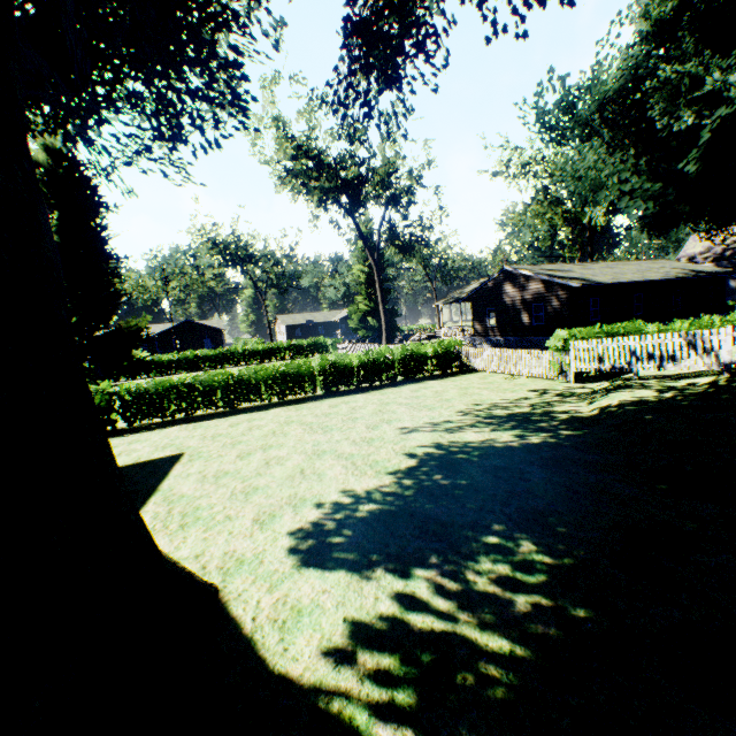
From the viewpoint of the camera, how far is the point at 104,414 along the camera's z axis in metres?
14.6

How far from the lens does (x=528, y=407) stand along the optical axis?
12477 mm

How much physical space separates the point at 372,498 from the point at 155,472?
20.6 ft

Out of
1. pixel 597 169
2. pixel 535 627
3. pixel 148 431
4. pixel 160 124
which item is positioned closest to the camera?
pixel 535 627

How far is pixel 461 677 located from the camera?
3.46 metres

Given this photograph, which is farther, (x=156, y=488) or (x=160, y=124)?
(x=160, y=124)

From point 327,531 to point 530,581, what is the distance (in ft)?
10.2

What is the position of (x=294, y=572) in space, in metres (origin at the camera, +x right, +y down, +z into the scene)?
(-1.03, 2.88, 5.19)

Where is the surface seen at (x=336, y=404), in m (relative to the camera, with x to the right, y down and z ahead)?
(-1.37, 1.57, 15.99)

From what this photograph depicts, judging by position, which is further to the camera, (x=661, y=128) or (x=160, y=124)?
(x=661, y=128)

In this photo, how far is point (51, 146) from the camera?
26.7m

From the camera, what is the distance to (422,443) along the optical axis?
998 centimetres

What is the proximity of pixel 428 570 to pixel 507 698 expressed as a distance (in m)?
1.77

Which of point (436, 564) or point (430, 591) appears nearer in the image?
point (430, 591)

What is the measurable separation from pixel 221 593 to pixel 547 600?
161 inches

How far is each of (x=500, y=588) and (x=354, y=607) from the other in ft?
5.91

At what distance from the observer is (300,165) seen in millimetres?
31844

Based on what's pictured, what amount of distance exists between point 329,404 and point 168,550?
10.3m

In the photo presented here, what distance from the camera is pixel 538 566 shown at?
483cm

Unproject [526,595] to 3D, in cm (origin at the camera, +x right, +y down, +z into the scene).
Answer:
(188, 270, 437)

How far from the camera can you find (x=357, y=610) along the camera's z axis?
14.4 feet

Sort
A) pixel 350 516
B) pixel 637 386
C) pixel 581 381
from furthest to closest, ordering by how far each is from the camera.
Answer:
pixel 581 381 > pixel 637 386 > pixel 350 516

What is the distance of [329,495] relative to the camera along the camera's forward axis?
7.46 metres
